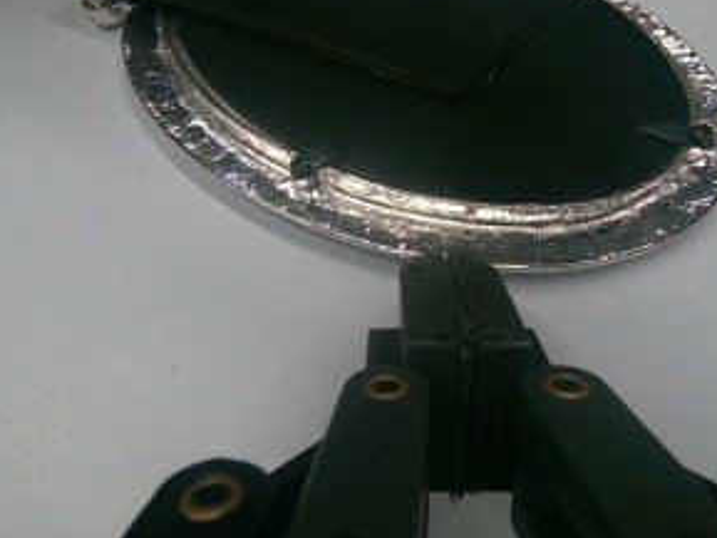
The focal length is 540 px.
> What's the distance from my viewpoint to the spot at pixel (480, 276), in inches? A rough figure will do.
Roughly 3 in from the viewpoint.
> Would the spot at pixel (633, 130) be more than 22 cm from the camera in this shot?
No
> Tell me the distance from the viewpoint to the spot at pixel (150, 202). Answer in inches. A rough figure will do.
Depth: 5 in.
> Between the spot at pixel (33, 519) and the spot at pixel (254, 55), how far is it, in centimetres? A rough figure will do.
About 12 cm.
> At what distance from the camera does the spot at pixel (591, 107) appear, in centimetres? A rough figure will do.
It's 13 cm away.
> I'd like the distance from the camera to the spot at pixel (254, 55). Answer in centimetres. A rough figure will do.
I'd say 15 cm.
